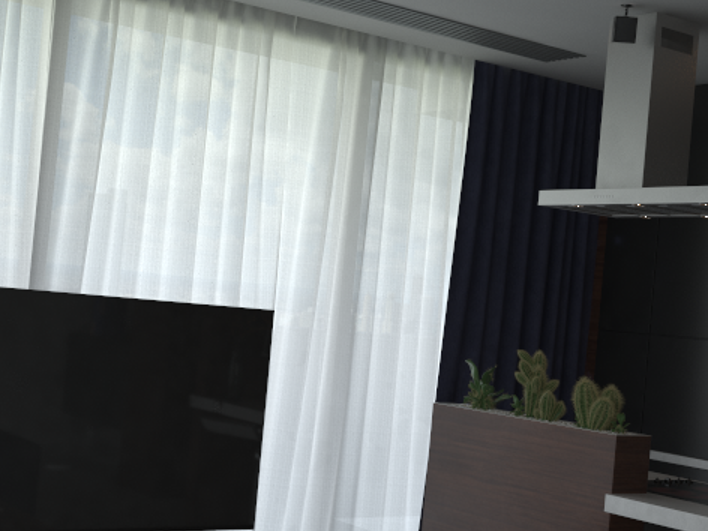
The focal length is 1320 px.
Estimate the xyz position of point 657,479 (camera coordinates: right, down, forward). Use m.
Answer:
(1.15, 0.81, 4.98)

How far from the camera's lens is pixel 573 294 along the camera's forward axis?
678 centimetres

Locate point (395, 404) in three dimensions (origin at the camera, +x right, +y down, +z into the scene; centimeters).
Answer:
(20, 65, 624)

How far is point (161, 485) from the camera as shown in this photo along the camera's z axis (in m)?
4.05

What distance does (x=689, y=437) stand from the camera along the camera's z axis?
622 centimetres

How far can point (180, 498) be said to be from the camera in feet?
13.4

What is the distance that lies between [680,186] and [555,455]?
107cm

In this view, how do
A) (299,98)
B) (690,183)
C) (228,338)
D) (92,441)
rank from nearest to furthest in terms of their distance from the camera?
1. (92,441)
2. (228,338)
3. (299,98)
4. (690,183)

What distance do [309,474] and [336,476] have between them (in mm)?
136

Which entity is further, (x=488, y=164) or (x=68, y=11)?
(x=488, y=164)

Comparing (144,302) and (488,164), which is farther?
(488,164)

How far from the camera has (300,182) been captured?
231 inches

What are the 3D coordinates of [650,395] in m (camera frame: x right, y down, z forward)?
(1.45, 0.64, 6.45)

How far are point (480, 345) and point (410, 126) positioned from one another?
1112 millimetres

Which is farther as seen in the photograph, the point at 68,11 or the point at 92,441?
the point at 68,11

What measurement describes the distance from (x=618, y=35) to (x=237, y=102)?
5.51 ft

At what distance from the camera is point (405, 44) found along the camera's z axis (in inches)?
245

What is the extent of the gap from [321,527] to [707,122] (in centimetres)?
264

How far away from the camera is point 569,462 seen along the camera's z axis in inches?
186

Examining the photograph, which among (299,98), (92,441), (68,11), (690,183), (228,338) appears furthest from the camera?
(690,183)

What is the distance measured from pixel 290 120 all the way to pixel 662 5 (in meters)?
1.74

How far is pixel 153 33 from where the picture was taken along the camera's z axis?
5425 millimetres

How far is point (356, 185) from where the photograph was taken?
6051mm
